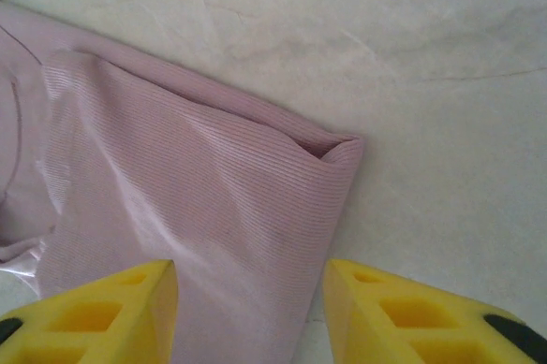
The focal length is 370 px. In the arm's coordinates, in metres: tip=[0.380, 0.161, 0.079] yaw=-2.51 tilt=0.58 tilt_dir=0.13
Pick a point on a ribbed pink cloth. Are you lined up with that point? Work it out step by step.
Ribbed pink cloth: pixel (133, 160)
Going straight down, the gripper lands at: (326, 203)
Gap right in the image ≈ -0.109 m
Gap up in the image ≈ 0.004 m
Image right, in the arm's axes = (cos(yaw), sin(yaw)) = (cos(-2.51), sin(-2.51)) = (-0.807, -0.590)
Image up, in the arm's axes = (-sin(yaw), cos(yaw)) = (0.590, -0.807)
Move = gap right * image right + gap up * image up = -0.109 * (-0.807, -0.590) + 0.004 * (0.590, -0.807) = (0.090, 0.061) m
Goal = tip + move = (0.380, 0.161) + (0.090, 0.061) = (0.470, 0.222) m
Length of the move = sqrt(0.090^2 + 0.061^2) = 0.109 m
Lined up (within 0.02 m)? 0.109 >= 0.02, so no
